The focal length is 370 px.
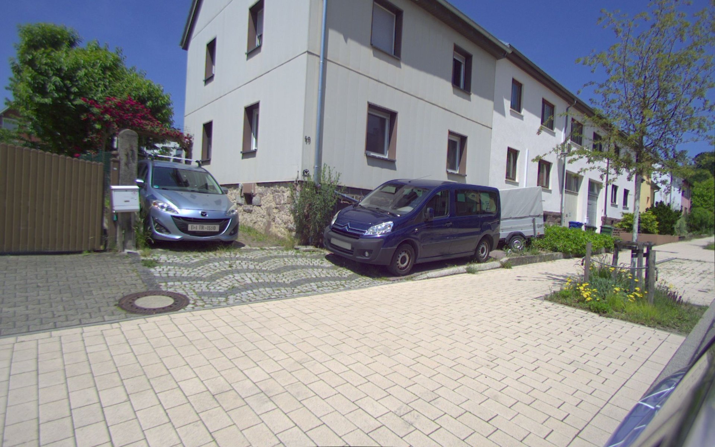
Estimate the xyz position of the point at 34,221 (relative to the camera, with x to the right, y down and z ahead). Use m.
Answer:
(-4.72, 0.03, 5.48)

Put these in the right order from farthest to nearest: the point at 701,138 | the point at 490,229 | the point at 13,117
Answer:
the point at 13,117, the point at 490,229, the point at 701,138

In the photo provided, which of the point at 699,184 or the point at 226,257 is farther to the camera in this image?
the point at 699,184

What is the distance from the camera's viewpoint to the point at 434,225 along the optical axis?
7648mm

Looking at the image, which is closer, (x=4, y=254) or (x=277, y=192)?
(x=4, y=254)

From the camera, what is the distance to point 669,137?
245 inches

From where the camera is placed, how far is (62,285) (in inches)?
182

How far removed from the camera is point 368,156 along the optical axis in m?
9.84

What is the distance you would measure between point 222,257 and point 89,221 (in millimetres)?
2095

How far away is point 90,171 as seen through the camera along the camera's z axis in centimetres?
592

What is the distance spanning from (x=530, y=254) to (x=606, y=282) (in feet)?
14.4

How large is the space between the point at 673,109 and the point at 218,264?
313 inches

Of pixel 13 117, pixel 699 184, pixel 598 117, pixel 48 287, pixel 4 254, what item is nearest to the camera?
pixel 48 287

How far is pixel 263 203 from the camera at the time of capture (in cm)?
984

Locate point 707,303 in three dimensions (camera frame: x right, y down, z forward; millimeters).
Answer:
(6225, 1423, 6490)

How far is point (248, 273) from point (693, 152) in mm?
7899

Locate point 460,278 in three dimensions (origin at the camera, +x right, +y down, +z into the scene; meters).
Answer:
(2.17, 1.16, 7.45)

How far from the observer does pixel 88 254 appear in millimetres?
5797

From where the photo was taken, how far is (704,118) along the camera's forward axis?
5.82 meters

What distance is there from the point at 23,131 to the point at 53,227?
1445cm

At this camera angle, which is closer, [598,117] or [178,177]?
[598,117]

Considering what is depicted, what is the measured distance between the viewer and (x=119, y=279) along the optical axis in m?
5.06

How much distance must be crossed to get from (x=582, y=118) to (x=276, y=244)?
6.59m
